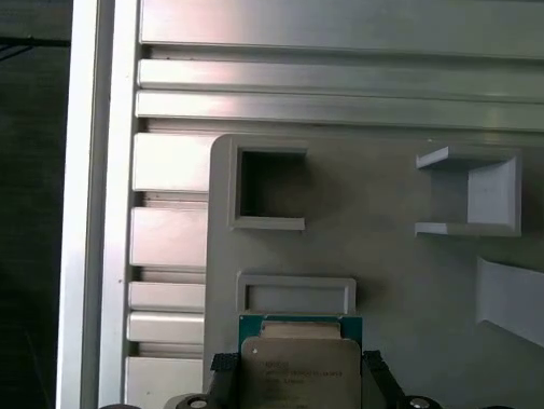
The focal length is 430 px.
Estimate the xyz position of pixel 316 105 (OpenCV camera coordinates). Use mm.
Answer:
(24, -53, 230)

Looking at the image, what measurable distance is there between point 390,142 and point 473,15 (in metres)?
0.09

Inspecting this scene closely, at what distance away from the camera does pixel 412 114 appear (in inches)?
9.05

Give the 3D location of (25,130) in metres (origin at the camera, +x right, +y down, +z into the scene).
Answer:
(-0.634, -0.191, 1.091)

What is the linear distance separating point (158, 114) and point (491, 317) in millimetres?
201

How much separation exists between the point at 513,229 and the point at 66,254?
21.9 centimetres

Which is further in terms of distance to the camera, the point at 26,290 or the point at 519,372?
the point at 26,290

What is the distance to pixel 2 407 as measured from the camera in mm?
1059

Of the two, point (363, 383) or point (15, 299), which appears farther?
point (15, 299)

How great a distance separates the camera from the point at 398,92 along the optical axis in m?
0.23

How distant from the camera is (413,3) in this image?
0.23 meters

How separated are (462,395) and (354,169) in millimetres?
129

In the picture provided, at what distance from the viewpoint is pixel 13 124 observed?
109.2 cm

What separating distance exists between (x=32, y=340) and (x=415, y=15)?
115.9cm

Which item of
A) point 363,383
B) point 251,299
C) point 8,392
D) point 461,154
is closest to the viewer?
point 363,383

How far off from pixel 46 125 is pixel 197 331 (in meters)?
1.05

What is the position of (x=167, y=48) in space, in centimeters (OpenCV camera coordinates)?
(-5.7, -8.6, 23.3)

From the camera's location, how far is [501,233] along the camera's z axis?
0.598 ft

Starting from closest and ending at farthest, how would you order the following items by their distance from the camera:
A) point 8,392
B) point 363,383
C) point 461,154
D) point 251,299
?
point 363,383
point 461,154
point 251,299
point 8,392

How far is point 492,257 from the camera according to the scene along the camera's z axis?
0.726 feet

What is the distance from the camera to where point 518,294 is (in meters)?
0.19

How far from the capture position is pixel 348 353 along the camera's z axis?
0.15m

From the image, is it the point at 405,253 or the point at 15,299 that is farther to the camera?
the point at 15,299
